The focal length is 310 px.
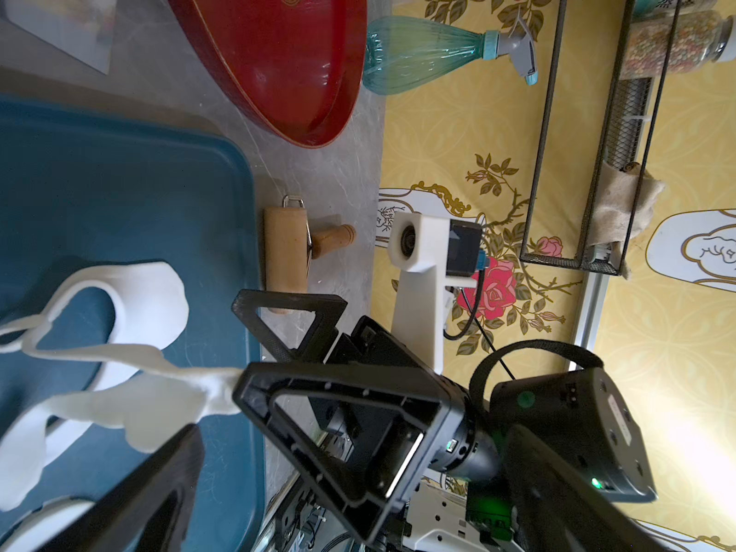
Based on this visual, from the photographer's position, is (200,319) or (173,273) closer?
(173,273)

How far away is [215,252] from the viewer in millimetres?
233

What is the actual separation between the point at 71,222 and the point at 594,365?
0.963 ft

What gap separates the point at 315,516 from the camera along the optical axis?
17.75 inches

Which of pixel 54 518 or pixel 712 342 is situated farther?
pixel 712 342

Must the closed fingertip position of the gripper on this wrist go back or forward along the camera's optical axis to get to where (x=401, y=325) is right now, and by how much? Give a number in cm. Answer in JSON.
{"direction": "forward", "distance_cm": 10.9}

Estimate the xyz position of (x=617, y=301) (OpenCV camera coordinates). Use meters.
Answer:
(0.446, 0.042, 0.588)

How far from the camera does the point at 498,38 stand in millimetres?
396

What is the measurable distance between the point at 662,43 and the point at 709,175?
23.3cm

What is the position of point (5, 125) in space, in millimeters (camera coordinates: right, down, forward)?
(-152, -59, 117)

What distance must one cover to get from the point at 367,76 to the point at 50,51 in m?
0.402

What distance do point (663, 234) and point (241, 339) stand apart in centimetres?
68.0

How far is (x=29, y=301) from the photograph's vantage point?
0.132m

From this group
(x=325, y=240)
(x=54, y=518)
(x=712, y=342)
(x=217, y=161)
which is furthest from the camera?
(x=712, y=342)

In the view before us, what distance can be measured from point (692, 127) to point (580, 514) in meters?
0.699

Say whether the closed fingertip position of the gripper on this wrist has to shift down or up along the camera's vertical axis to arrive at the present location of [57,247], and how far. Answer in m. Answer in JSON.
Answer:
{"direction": "up", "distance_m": 0.061}

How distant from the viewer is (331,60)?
36.4 cm

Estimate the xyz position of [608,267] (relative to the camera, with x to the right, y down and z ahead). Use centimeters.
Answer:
(35.8, -1.3, 48.6)

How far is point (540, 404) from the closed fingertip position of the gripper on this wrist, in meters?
0.134

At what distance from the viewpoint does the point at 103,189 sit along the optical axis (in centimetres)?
15.4

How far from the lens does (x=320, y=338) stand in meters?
0.228

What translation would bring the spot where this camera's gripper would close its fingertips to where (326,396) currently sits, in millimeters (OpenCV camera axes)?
(-10, -4, 23)

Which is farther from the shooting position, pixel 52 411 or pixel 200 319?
pixel 200 319

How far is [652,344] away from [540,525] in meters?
0.675

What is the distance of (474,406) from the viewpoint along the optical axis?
214 millimetres

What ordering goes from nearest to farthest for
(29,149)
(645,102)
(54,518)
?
(29,149), (54,518), (645,102)

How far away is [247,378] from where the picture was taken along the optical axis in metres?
0.110
